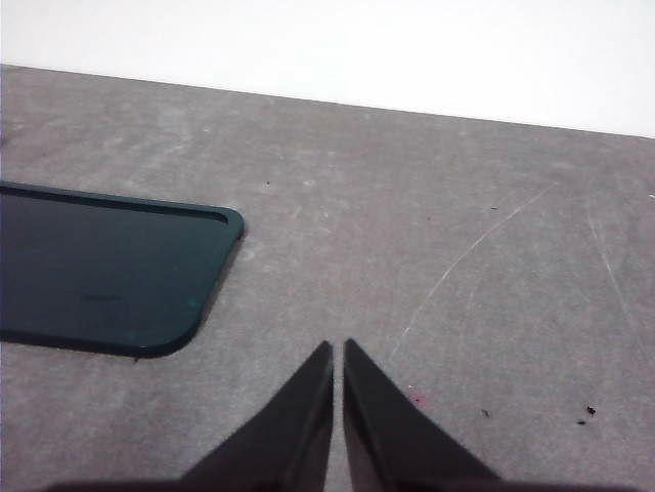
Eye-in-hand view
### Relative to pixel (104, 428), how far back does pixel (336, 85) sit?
18.1 inches.

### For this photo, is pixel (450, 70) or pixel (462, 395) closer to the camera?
Pixel (462, 395).

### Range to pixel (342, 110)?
26.4 inches.

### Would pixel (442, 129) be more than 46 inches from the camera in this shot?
No.

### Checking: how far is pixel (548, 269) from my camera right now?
14.8 inches.

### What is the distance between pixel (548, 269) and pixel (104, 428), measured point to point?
12.9 inches.

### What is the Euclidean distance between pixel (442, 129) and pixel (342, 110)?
5.8 inches.

